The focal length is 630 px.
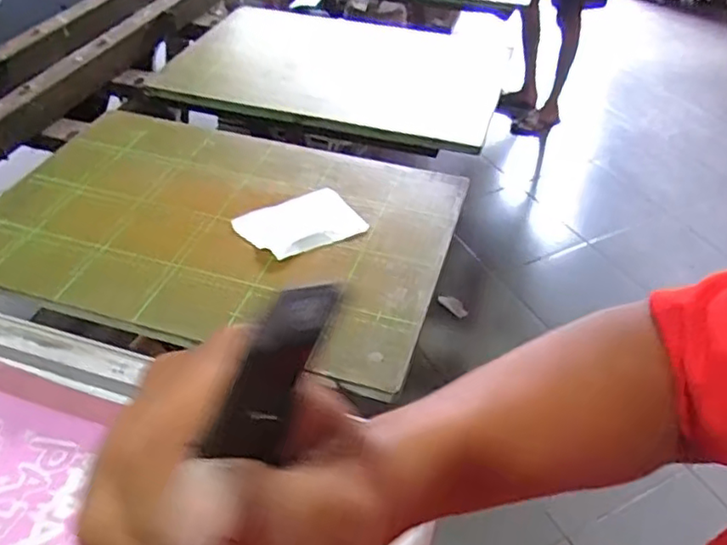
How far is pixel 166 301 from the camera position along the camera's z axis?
0.70 m

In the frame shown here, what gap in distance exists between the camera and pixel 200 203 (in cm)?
85.3

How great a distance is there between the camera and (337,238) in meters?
0.81

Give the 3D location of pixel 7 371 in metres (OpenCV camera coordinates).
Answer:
(-0.358, 0.099, 0.634)

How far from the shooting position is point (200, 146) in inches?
37.15

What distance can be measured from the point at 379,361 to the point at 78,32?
1.01 metres

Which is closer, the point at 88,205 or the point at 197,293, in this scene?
the point at 197,293

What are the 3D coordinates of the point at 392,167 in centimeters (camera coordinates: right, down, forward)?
(4.2, -15.2, 92.1)

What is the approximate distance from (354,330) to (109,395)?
259 millimetres

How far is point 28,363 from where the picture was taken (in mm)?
631

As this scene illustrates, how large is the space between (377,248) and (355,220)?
0.06 metres

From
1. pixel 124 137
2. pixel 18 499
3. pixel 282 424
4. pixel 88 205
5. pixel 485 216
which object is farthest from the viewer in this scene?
pixel 485 216

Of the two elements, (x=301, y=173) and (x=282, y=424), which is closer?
(x=282, y=424)

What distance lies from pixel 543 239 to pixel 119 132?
7.070 feet

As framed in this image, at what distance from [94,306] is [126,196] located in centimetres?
21.4

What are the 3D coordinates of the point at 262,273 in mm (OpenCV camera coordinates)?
(-120, 1, 753)

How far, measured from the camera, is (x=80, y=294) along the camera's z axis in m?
0.72

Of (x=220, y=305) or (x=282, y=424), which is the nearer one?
(x=282, y=424)

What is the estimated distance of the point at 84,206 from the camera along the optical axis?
0.86m

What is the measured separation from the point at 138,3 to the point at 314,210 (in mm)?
835

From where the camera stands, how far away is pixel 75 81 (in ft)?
3.65

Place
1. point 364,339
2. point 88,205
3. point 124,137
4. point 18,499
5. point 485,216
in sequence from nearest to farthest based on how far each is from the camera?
1. point 18,499
2. point 364,339
3. point 88,205
4. point 124,137
5. point 485,216

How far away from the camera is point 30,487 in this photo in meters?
0.55
